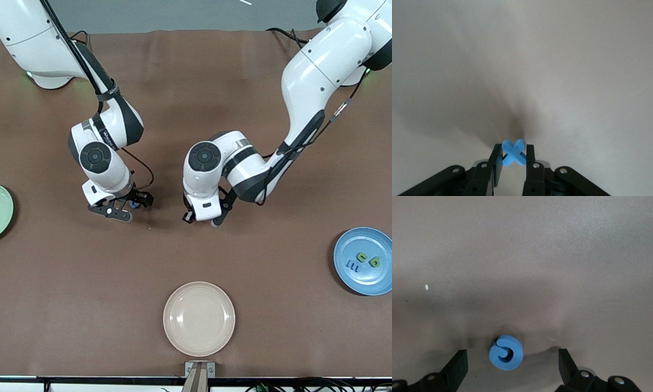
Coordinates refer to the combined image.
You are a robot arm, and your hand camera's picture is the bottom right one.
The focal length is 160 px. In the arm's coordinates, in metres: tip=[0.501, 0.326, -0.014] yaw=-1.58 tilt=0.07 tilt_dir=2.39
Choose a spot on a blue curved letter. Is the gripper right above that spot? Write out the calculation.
Blue curved letter: at (506, 352)
Going straight down, the gripper lands at: (512, 352)
Offset right in the image ≈ -0.004 m
Offset up in the image ≈ 0.009 m
Image right, in the arm's axes = (cos(yaw), sin(yaw)) = (cos(-1.58), sin(-1.58)) = (-0.009, -1.000)
Image up, in the arm's axes = (-sin(yaw), cos(yaw)) = (1.000, -0.009)
Move = offset right × image right + offset up × image up = -0.004 × (-0.009, -1.000) + 0.009 × (1.000, -0.009) = (0.009, 0.004) m
New position = tip + move = (0.501, 0.326) + (0.009, 0.004) = (0.510, 0.330) m
Length of the move = √(0.009² + 0.004²) = 0.010 m
Lined up (within 0.02 m)? 0.010 < 0.02, so yes
